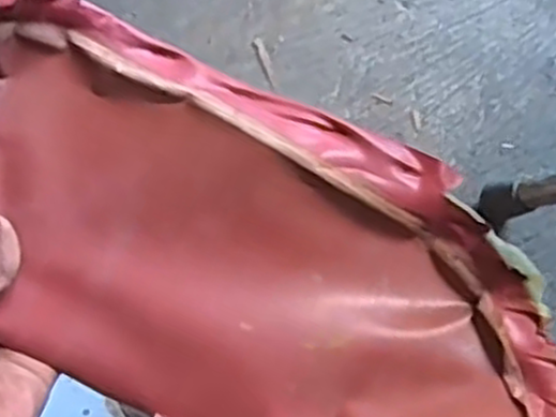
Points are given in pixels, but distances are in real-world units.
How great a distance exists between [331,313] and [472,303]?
0.074 m

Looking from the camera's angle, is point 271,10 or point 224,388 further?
point 271,10

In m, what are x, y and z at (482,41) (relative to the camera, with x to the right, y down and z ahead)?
(0.170, -0.138, 0.680)

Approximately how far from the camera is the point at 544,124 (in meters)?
0.654

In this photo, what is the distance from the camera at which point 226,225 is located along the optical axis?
0.419 metres

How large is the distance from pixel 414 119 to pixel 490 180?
0.259 feet

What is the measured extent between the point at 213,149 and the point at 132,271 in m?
0.075

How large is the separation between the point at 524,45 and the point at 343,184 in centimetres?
33.8

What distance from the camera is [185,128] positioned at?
417mm

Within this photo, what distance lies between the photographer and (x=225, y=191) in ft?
1.371

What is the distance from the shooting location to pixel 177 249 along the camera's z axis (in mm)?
420

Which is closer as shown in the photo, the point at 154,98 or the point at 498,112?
the point at 154,98

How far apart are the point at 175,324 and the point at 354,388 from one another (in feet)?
0.320

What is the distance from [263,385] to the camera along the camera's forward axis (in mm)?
415

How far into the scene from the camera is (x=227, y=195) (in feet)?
1.372

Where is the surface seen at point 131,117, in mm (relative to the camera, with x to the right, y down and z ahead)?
(-73, -45, 421)

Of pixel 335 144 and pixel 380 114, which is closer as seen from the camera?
pixel 335 144

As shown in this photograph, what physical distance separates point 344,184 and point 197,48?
32.4 cm

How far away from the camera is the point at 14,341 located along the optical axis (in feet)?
1.367

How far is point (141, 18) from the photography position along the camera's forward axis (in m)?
0.707

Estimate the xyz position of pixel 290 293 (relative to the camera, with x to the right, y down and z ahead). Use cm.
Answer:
(0.7, 4.4, 41.7)
